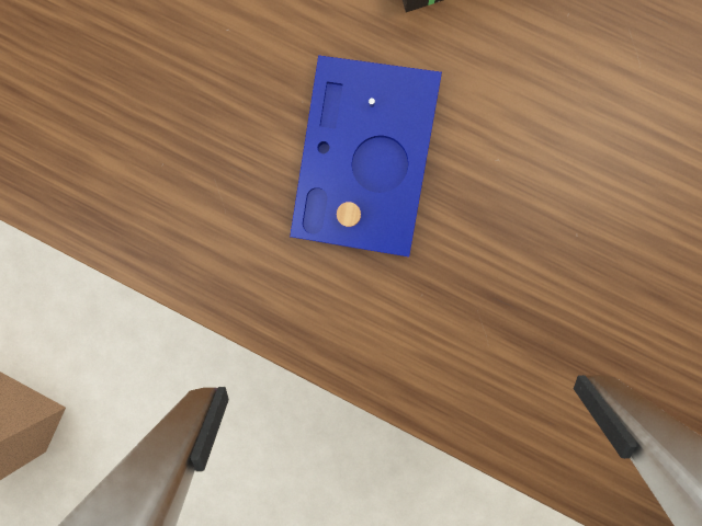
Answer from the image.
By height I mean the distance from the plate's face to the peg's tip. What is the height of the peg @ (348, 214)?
8 mm

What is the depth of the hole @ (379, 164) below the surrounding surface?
6 mm

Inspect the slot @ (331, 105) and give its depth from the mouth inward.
4 mm

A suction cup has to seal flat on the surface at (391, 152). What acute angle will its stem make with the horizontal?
90°

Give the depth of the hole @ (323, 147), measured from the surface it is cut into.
8 mm

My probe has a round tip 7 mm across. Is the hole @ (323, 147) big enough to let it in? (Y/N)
Y

